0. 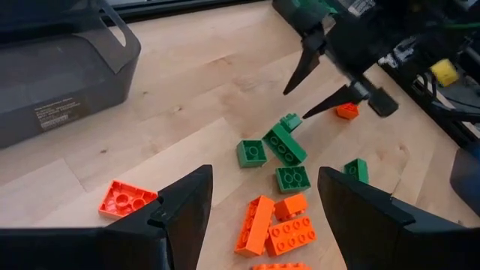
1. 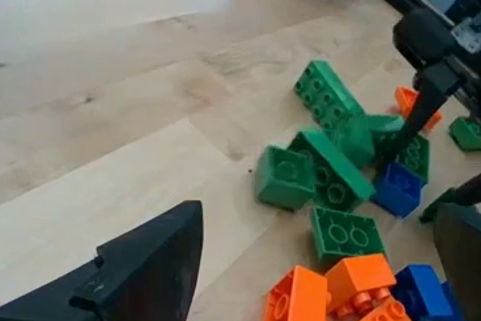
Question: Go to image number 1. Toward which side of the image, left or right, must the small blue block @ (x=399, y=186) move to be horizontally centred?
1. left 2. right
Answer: 1.

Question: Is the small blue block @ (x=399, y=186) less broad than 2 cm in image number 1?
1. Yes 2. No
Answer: 2.

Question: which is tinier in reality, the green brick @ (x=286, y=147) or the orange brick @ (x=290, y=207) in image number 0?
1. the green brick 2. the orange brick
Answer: 2.

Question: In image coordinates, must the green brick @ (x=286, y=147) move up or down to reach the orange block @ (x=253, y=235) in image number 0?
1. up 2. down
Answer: 2.

